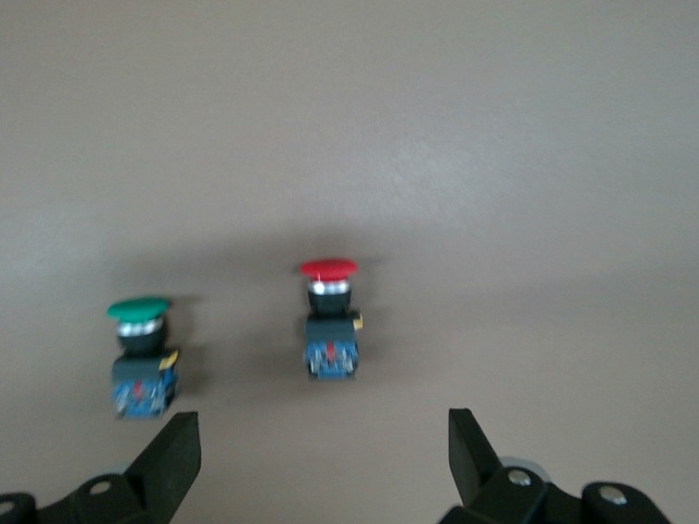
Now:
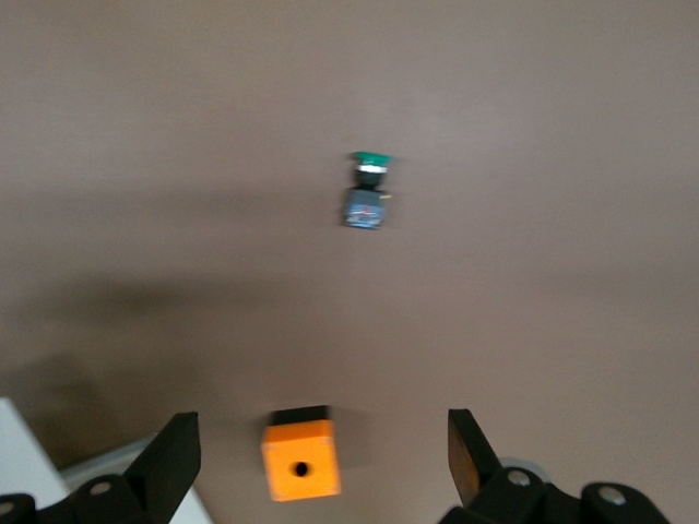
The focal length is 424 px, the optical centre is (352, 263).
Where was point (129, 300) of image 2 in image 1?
out of view
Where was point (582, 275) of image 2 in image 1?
[510, 424]
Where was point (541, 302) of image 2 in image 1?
hidden
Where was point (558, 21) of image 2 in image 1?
[371, 66]
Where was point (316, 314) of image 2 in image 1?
out of view
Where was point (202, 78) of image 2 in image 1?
out of view
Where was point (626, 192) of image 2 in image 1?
[546, 290]
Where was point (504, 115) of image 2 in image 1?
[323, 212]
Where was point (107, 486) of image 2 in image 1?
on the gripper
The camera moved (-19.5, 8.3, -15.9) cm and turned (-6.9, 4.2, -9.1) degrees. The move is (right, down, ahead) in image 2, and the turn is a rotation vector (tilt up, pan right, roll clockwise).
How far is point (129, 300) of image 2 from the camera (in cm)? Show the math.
Same point in image 1: out of view, so can't triangulate
Depth ≈ 48.1 cm
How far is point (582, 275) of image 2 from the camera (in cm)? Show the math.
Same point in image 1: (510, 424)
Lens distortion: small
With the camera's turn undone = (510, 424) rotated by (6.9, -4.2, 9.1) degrees = (449, 384)
Disparity in x = 449 - 582 = -133 px
Pixels from centre = 449 - 352 = 97 px
Depth = (focal length × move right - pixels from centre × move ahead) / disparity = (424 × (-19.5) - 97 × (-15.9)) / (-133) = (-8268 - (-1542.3)) / (-133) = -6725.7 / (-133) = 50.6 cm
